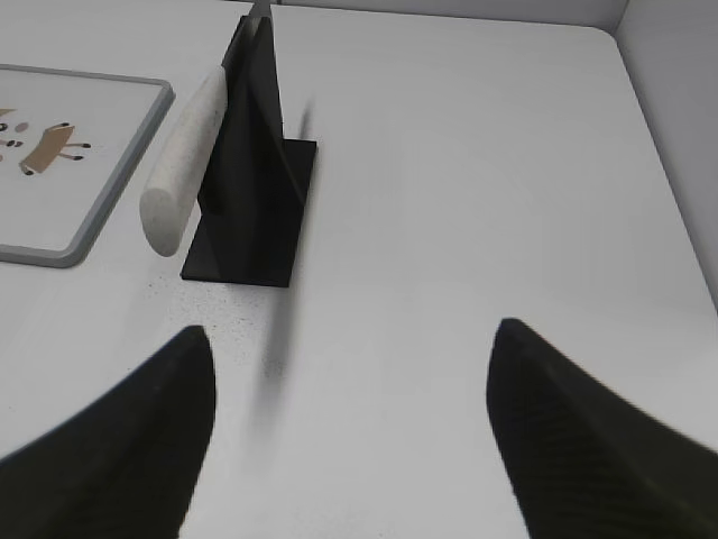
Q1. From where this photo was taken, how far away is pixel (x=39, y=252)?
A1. Somewhere near 40 cm.

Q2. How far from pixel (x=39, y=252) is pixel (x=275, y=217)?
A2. roughly 17 cm

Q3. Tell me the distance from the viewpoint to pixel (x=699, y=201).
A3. I'd estimate 45 cm.

